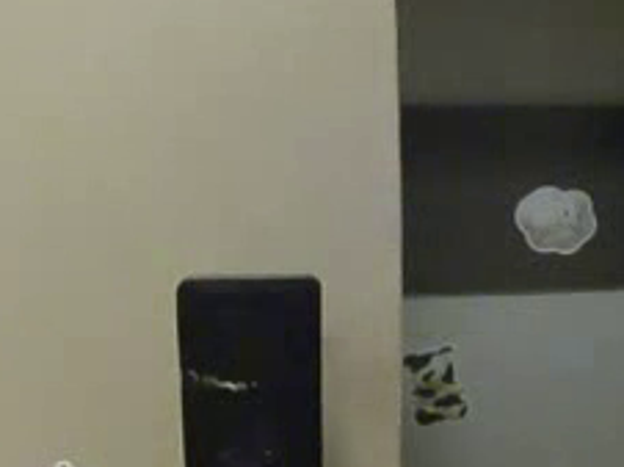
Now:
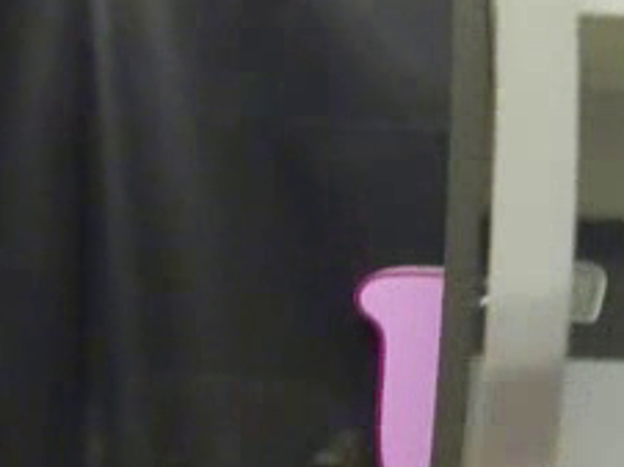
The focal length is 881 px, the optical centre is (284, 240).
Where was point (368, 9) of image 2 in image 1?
out of view
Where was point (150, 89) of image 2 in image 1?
out of view
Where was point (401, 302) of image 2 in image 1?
out of view
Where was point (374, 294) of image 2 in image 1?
out of view
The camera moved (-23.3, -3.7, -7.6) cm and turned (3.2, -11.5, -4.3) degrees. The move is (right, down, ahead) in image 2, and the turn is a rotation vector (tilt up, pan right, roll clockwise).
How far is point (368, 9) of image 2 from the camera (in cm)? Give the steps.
Match in image 1: out of view, so can't triangulate
Depth ≈ 78.3 cm
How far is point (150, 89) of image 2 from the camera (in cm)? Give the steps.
Match in image 1: out of view, so can't triangulate
Depth ≈ 85.4 cm
